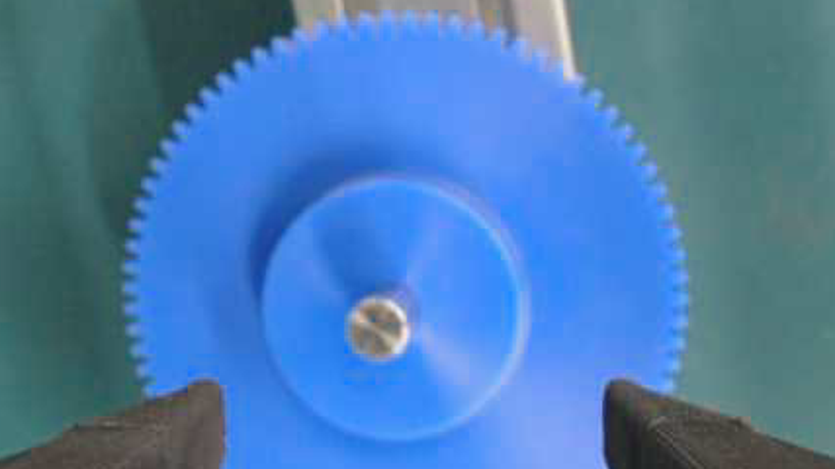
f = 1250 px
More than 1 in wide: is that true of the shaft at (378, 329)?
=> no
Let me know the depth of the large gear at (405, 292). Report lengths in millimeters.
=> 259 mm from the camera.
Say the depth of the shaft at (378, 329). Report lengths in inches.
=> Depth: 9.7 in.
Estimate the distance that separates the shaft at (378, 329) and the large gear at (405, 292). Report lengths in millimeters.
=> ~15 mm
